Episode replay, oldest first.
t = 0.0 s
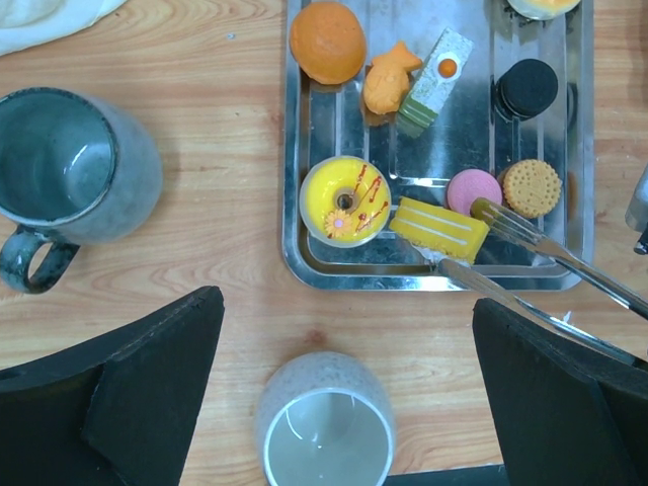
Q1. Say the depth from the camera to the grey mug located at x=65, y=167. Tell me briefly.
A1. Roughly 33.1 cm.

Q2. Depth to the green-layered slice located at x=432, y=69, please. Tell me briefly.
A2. Looks like 31.9 cm.

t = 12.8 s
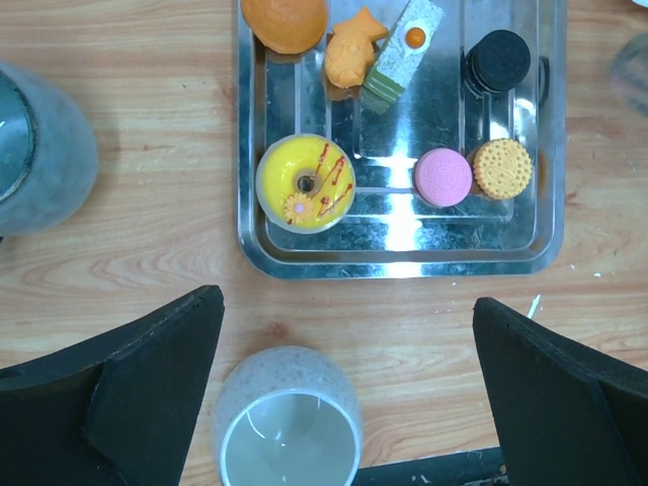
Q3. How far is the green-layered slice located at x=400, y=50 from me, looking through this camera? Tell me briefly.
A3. 29.5 cm.

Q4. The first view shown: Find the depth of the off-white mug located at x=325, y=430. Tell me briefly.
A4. 33.9 cm from the camera.

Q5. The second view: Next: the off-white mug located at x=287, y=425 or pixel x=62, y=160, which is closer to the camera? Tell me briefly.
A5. pixel x=62, y=160

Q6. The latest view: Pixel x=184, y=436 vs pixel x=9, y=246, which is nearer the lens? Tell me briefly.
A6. Pixel x=184, y=436 is nearer the lens.

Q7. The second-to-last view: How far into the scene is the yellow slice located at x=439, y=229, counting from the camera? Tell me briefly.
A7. About 32.7 cm.

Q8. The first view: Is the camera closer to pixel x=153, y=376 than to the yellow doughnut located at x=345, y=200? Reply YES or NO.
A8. YES

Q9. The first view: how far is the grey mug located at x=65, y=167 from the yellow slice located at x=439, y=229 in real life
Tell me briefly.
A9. Roughly 28.2 cm.

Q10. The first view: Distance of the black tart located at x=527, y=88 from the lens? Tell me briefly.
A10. The black tart located at x=527, y=88 sits about 35.0 cm away.

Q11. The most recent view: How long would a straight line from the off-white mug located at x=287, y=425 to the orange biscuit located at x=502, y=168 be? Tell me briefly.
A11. Around 25.6 cm.

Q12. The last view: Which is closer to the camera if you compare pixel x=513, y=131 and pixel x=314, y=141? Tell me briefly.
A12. Pixel x=314, y=141.

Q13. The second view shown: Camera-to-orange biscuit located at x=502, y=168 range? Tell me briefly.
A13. Its depth is about 33.5 cm.

